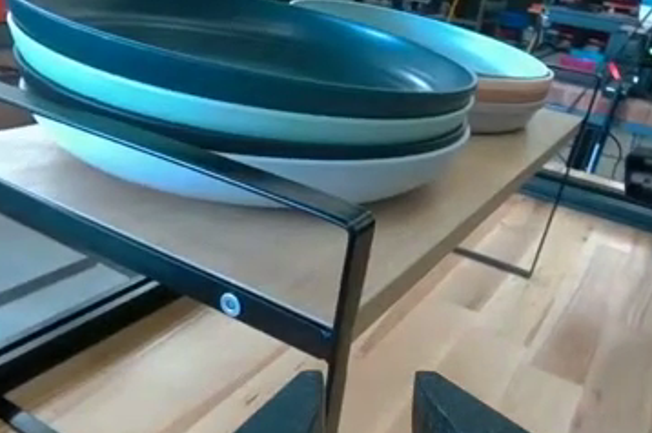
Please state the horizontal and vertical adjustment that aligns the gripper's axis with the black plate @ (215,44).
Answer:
68 mm to the left, then 74 mm up
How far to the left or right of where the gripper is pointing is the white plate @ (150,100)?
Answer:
62 mm to the left
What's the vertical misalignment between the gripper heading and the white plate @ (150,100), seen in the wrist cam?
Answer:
50 mm up
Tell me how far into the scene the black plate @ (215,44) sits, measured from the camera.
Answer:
311 mm
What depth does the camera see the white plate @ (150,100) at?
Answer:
176 mm
